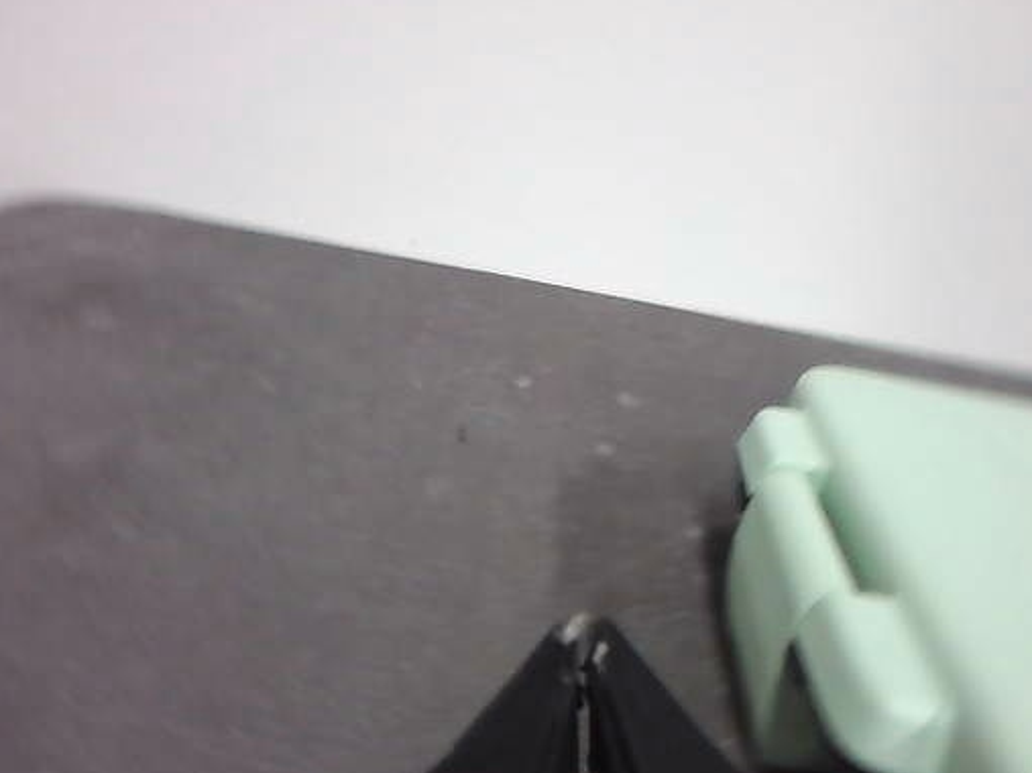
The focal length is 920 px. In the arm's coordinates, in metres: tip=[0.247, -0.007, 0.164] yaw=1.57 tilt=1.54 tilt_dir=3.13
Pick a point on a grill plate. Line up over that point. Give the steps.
Grill plate: at (998, 653)
Going straight down, the gripper lands: below the image
Error right in the image ≈ 0.125 m
Error up in the image ≈ 0.102 m
Image right, in the arm's axes = (cos(yaw), sin(yaw)) = (cos(1.57), sin(1.57)) = (0.001, 1.000)
Image up, in the arm's axes = (-sin(yaw), cos(yaw)) = (-1.000, 0.001)
Move = error right × image right + error up × image up = 0.125 × (0.001, 1.000) + 0.102 × (-1.000, 0.001) = (-0.102, 0.125) m
Goal = tip + move = (0.247, -0.007) + (-0.102, 0.125) = (0.145, 0.118) m
Length of the move = √((-0.102)² + 0.125²) = 0.161 m
Lined up before moving (within 0.02 m)? 0.161 ≥ 0.02, so no
